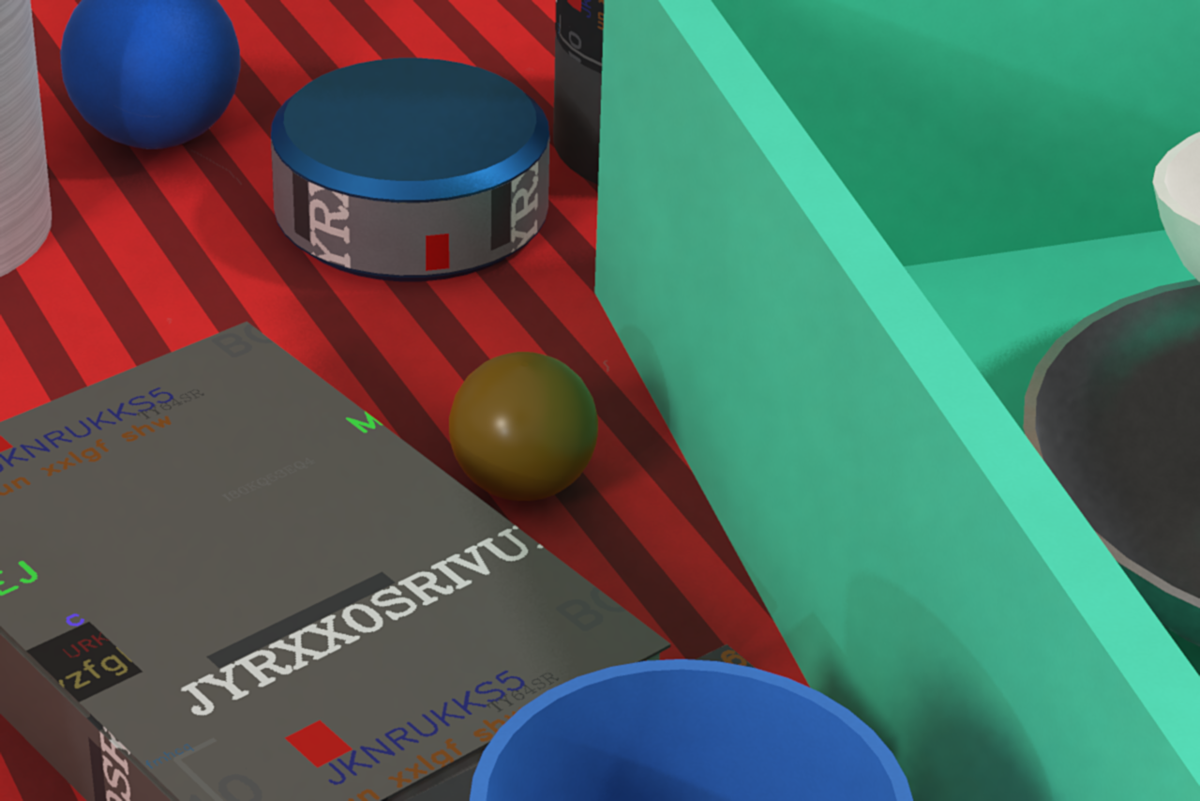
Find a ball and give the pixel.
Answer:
(523, 426)

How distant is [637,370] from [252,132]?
0.598 feet

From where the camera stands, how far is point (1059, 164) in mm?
833

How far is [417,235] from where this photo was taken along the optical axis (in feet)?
2.67

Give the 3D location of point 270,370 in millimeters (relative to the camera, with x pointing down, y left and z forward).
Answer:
(-8, 88, 735)

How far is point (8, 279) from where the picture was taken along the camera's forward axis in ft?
2.70

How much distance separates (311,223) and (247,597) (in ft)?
0.64

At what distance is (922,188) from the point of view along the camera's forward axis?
822 mm

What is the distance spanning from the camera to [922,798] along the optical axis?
0.61m

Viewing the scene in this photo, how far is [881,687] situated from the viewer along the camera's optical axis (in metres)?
0.63

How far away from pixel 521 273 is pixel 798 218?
0.21m

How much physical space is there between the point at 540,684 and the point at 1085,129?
29.1 cm

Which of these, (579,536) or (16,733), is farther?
(579,536)

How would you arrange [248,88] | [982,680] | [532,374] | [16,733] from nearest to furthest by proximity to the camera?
[982,680], [16,733], [532,374], [248,88]

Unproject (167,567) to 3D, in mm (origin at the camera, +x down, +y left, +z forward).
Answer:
(40, 105, 665)

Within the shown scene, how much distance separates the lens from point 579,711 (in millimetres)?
530

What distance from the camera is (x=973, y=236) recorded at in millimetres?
839

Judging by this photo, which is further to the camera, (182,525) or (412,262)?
(412,262)
